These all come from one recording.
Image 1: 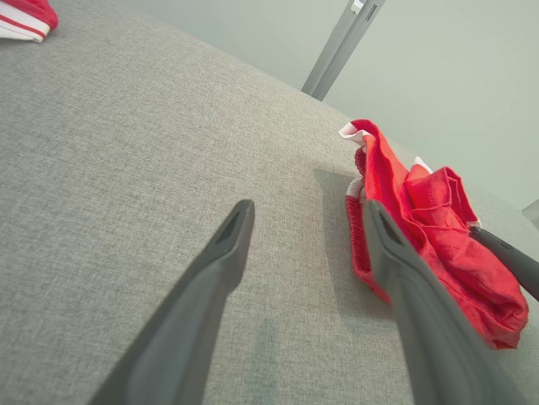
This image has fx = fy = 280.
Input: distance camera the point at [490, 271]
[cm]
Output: 15.7
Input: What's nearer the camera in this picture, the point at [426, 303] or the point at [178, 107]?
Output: point at [426, 303]
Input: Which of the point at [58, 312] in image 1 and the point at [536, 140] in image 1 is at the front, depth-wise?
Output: point at [58, 312] in image 1
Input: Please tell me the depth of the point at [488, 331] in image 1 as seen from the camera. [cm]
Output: 16.6
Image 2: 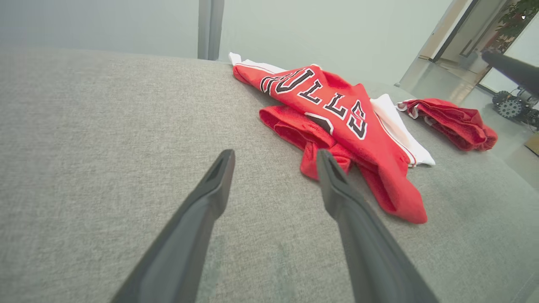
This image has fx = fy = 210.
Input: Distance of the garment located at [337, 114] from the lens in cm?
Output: 21.6
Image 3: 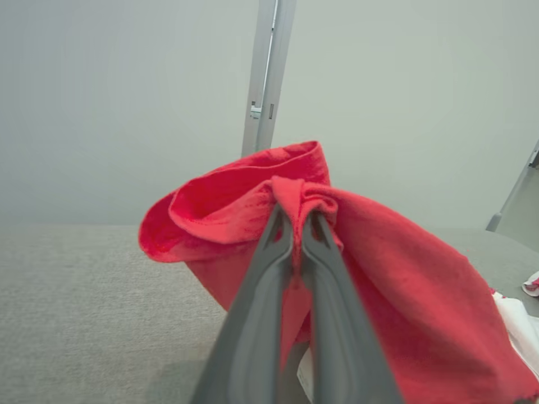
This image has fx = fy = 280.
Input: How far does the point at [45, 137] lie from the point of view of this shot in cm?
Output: 54.2
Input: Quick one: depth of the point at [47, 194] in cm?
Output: 59.2
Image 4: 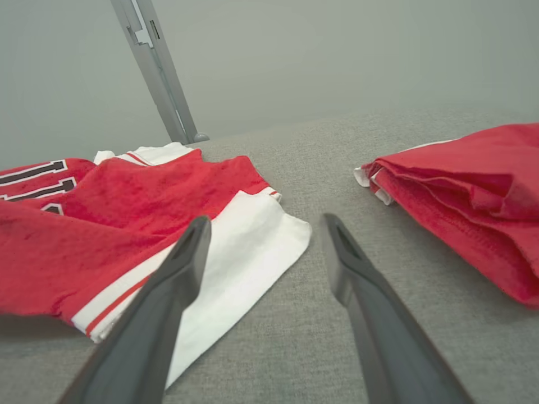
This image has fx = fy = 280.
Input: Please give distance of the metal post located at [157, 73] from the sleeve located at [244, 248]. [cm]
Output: 57.5
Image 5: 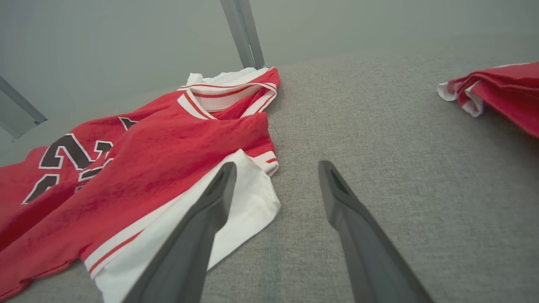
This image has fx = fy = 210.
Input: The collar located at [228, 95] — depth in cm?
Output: 25.1
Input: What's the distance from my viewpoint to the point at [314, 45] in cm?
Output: 61.2
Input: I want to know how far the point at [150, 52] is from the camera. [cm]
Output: 65.7
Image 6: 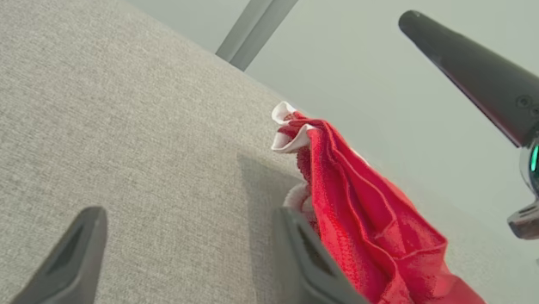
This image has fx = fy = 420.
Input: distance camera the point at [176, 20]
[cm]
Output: 71.9
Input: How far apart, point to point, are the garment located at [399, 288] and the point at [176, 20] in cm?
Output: 64.0
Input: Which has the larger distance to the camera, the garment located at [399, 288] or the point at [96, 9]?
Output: point at [96, 9]
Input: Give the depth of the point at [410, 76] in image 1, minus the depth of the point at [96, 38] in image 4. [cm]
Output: 11.7
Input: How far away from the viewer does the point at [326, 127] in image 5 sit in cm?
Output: 19.8
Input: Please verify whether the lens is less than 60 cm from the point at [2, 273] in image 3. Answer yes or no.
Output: yes
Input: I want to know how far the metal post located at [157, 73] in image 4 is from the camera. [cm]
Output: 60.4
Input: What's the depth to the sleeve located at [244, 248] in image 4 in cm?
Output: 18.8
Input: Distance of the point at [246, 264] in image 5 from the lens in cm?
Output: 13.2
